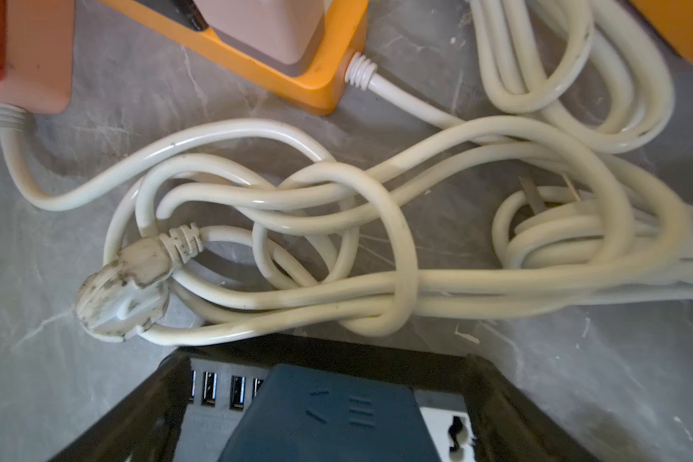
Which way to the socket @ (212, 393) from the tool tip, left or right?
left
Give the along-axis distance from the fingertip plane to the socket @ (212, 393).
1.0 cm
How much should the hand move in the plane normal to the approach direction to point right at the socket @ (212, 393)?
left by 4.4 cm, down by 2.8 cm
